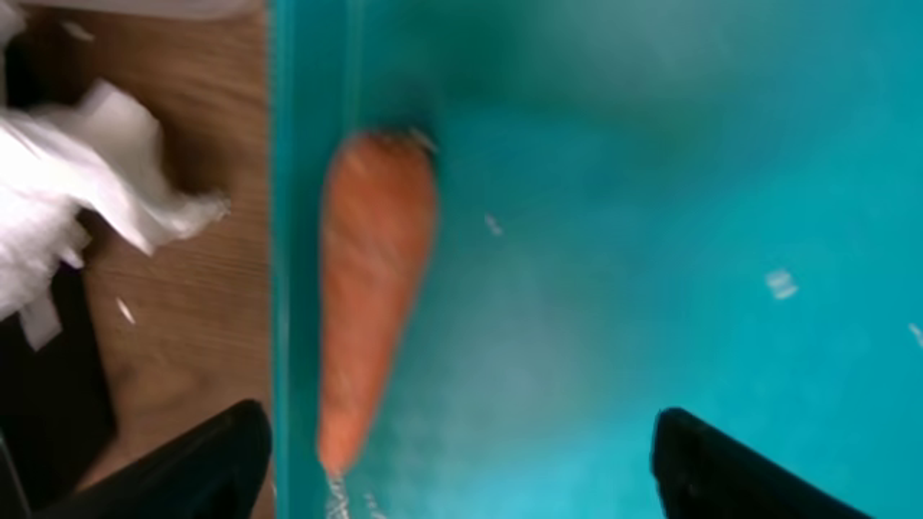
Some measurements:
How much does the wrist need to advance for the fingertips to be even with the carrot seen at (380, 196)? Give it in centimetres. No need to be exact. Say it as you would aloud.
Four centimetres
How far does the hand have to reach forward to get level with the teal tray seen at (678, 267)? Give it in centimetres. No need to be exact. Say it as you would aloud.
Five centimetres
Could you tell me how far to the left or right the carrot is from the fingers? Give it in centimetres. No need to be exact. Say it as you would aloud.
Two centimetres left
